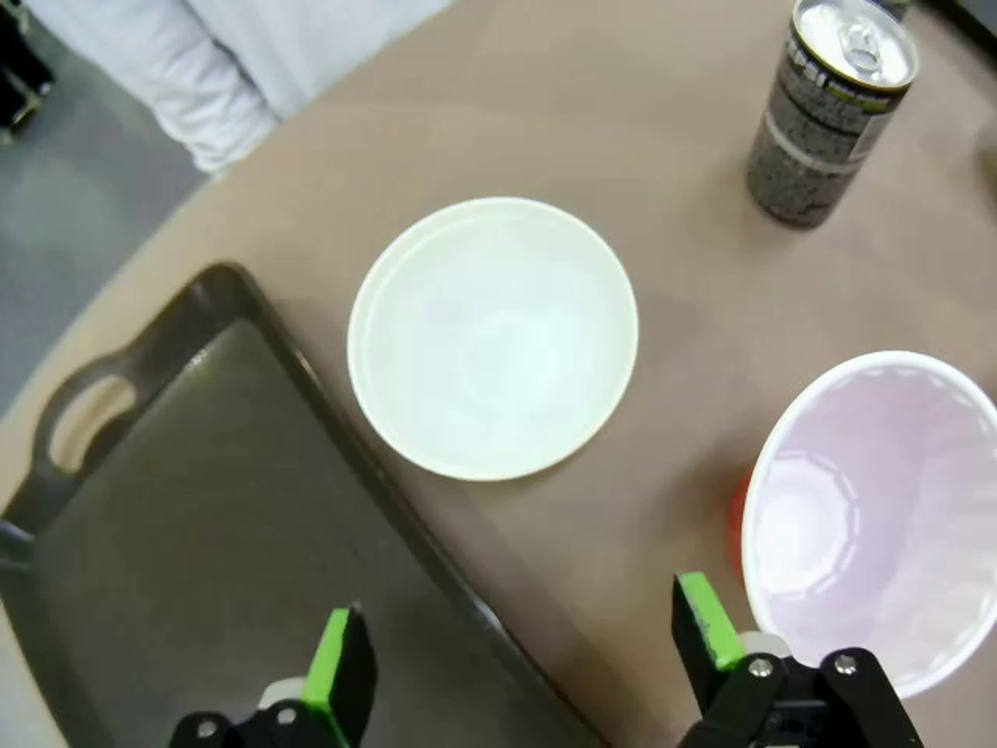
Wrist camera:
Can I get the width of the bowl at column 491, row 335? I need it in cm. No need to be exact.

11 cm

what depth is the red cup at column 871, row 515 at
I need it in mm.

203 mm

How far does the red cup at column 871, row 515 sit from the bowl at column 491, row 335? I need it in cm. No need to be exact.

19 cm

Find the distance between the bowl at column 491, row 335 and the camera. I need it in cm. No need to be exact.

25 cm

